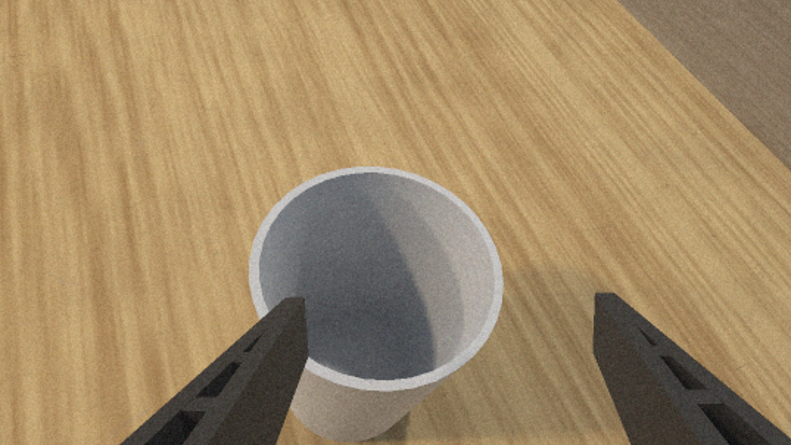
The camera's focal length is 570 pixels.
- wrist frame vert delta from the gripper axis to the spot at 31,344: Down by 5.9 centimetres
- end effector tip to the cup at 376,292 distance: 13.7 centimetres
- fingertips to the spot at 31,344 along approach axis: 9.4 centimetres
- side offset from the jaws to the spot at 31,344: Left by 16.8 centimetres
